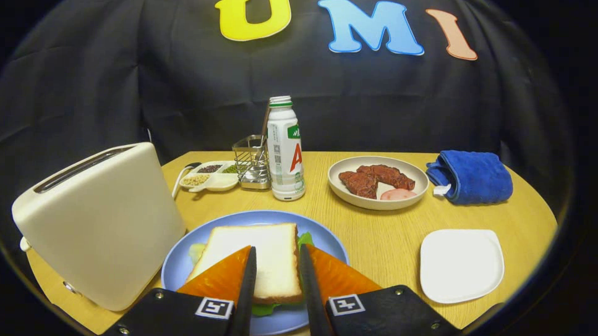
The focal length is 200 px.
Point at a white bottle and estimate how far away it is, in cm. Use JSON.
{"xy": [284, 151], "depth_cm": 31.9}
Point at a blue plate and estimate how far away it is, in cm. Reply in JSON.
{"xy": [248, 219], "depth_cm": 27.2}
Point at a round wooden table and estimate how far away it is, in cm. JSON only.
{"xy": [370, 235], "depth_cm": 24.0}
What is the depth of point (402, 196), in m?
0.30
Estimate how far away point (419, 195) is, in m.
0.26
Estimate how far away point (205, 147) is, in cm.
73.0
